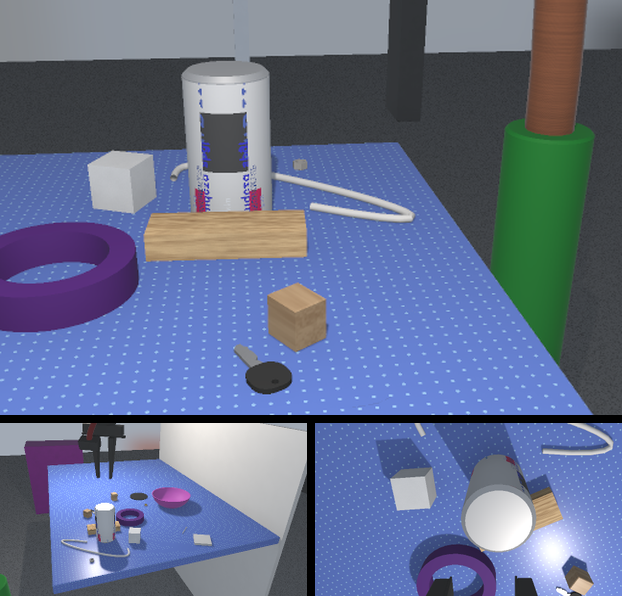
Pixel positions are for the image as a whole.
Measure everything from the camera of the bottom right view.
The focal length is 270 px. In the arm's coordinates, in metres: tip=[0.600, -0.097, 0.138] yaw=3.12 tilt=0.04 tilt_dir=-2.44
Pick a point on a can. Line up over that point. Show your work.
Can: pixel (498, 505)
Spot straight below the gripper: (488, 503)
Error right in the picture ~ 0.009 m
Error up in the picture ~ -0.002 m
Picture right, in the arm's axes = (cos(yaw), sin(yaw)) = (cos(3.12), sin(3.12)) = (-1.000, 0.022)
Picture up, in the arm's axes = (-sin(yaw), cos(yaw)) = (-0.022, -1.000)
Move = error right * picture right + error up * picture up = 0.009 * (-1.000, 0.022) + (-0.002) * (-0.022, -1.000) = (-0.009, 0.002) m
Target = tip + move = (0.600, -0.097) + (-0.009, 0.002) = (0.591, -0.095) m
Length of the move = sqrt((-0.009)**2 + 0.002**2) = 0.009 m
Lined up before moving (within 0.02 m)? 0.009 < 0.02, so yes
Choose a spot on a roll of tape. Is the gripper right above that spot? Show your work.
Roll of tape: pixel (465, 559)
Spot straight below the gripper: (488, 503)
Error right in the picture ~ -0.035 m
Error up in the picture ~ -0.121 m
Picture right, in the arm's axes = (cos(yaw), sin(yaw)) = (cos(3.12), sin(3.12)) = (-1.000, 0.022)
Picture up, in the arm's axes = (-sin(yaw), cos(yaw)) = (-0.022, -1.000)
Move = error right * picture right + error up * picture up = -0.035 * (-1.000, 0.022) + (-0.121) * (-0.022, -1.000) = (0.038, 0.120) m
Target = tip + move = (0.600, -0.097) + (0.038, 0.120) = (0.638, 0.023) m
Length of the move = sqrt(0.038**2 + 0.120**2) = 0.126 m
Lined up (within 0.02 m)? 0.126 >= 0.02, so no
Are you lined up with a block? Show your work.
Block: pixel (414, 488)
Spot straight below the gripper: (488, 503)
Error right in the picture ~ -0.086 m
Error up in the picture ~ -0.015 m, ignoring height (the point only appears above the landing spot because of the viewpoint)
Picture right, in the arm's axes = (cos(yaw), sin(yaw)) = (cos(3.12), sin(3.12)) = (-1.000, 0.022)
Picture up, in the arm's axes = (-sin(yaw), cos(yaw)) = (-0.022, -1.000)
Move = error right * picture right + error up * picture up = -0.086 * (-1.000, 0.022) + (-0.015) * (-0.022, -1.000) = (0.086, 0.013) m
Target = tip + move = (0.600, -0.097) + (0.086, 0.013) = (0.686, -0.084) m
Length of the move = sqrt(0.086**2 + 0.013**2) = 0.087 m
Lined up (within 0.02 m)? 0.087 >= 0.02, so no
